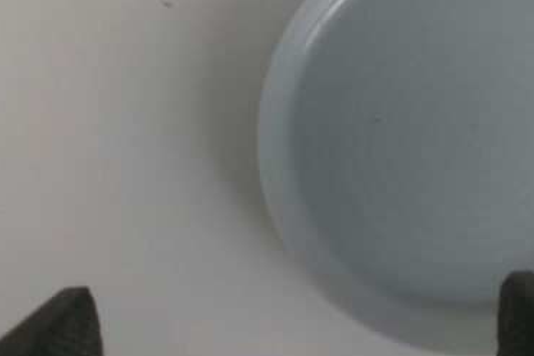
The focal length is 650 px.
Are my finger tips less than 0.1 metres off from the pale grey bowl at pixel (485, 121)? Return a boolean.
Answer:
false
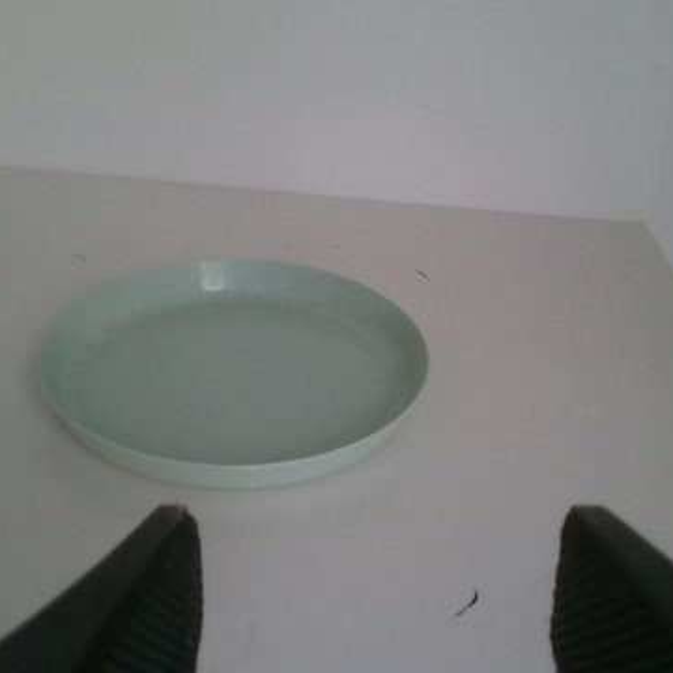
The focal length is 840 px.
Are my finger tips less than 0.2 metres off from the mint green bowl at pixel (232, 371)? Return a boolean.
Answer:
false
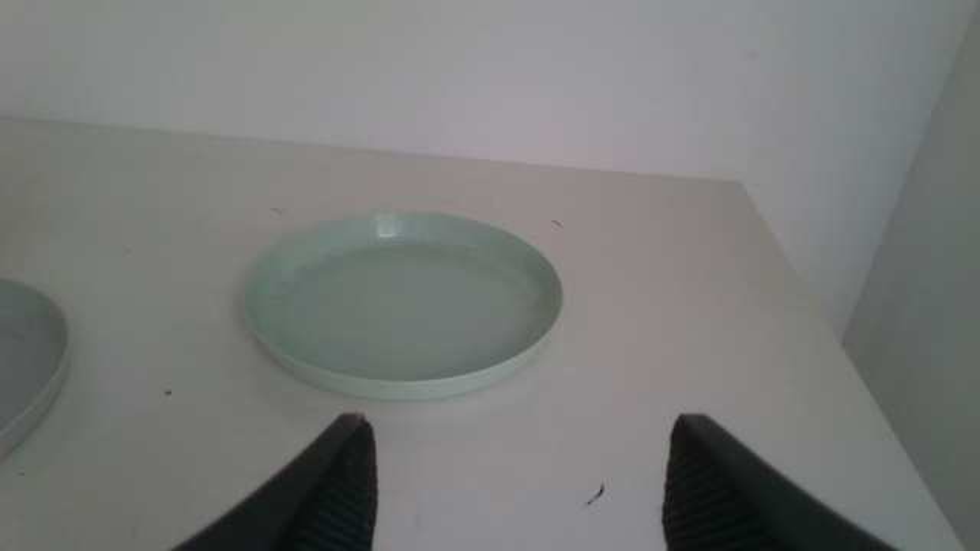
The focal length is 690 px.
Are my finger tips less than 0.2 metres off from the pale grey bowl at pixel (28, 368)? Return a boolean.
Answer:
false
